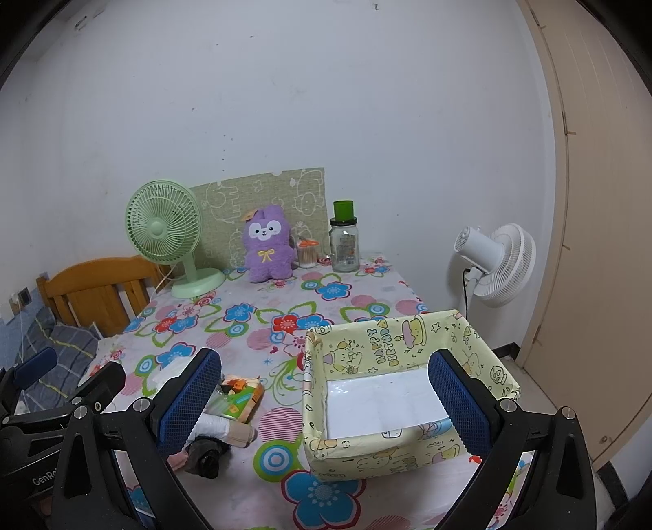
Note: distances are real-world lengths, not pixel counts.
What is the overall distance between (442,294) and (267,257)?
0.67 meters

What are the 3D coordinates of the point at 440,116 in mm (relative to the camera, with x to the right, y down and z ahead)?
(384, -540, 636)

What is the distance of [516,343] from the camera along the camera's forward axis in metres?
1.08

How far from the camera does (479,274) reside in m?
0.69

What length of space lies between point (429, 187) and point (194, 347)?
795 millimetres

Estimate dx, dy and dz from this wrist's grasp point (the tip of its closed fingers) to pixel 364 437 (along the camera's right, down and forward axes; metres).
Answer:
(0.028, 0.077, 0.025)

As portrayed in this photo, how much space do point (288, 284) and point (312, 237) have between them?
205mm

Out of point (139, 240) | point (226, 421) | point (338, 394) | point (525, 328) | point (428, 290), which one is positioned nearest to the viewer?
point (226, 421)

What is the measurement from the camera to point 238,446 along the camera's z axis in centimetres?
23.1

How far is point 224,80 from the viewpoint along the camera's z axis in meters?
0.54

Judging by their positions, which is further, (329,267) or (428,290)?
(428,290)

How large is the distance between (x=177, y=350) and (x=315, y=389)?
12.97 inches

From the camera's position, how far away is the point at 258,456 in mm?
227

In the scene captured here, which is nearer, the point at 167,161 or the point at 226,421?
the point at 226,421

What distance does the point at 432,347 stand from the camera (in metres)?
0.30

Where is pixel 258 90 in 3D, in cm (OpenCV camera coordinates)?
(-19.4, -55.9, 57.0)

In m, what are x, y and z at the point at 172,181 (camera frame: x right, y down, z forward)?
(-0.347, -0.225, 0.467)

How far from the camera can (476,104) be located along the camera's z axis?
2.007 feet

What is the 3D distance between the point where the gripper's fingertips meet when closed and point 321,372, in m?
0.17

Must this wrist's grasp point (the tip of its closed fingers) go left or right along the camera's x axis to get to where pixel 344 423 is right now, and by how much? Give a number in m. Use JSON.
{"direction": "right", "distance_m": 0.023}

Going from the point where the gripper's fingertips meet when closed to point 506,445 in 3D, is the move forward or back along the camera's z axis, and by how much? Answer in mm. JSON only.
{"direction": "back", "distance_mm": 85}

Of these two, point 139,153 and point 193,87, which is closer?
point 193,87

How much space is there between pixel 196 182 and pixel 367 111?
56.5cm

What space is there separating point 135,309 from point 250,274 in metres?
0.57

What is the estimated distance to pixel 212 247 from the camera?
2.463ft

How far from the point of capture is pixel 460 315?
277mm

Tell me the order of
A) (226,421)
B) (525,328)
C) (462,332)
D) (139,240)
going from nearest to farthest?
(226,421), (462,332), (139,240), (525,328)
